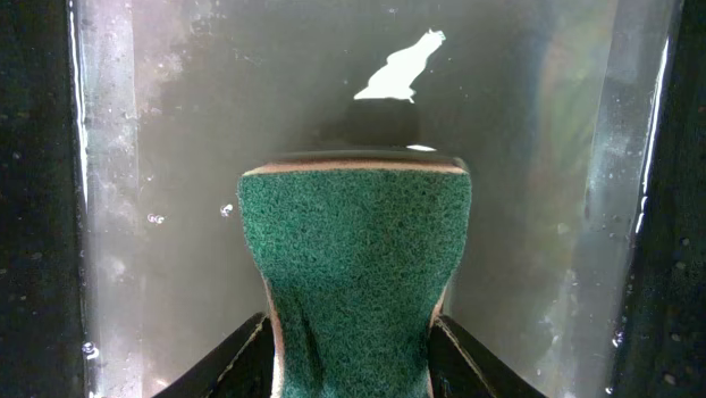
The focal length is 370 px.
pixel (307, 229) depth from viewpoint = 84 mm
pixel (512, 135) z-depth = 109 mm
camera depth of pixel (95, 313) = 122 mm
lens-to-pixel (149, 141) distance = 113 mm
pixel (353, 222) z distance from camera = 82 mm
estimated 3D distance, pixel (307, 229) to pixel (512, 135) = 68 mm
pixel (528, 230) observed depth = 113 mm
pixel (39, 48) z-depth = 100 mm
